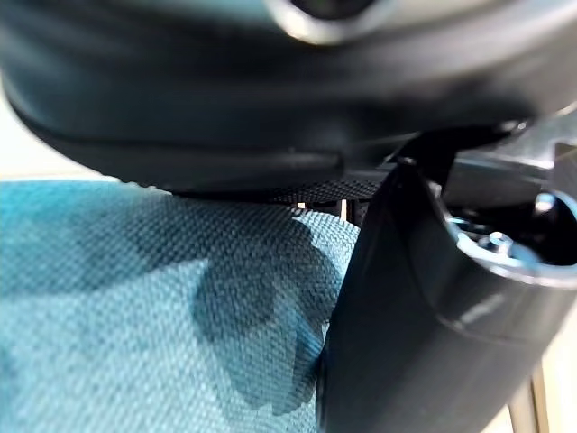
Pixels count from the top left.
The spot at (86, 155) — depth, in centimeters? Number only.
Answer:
6.7
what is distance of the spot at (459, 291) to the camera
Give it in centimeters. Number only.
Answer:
5.5
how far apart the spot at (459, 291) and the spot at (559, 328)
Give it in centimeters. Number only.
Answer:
2.5
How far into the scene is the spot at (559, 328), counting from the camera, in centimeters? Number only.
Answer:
5.8
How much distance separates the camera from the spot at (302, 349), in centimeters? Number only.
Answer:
8.3
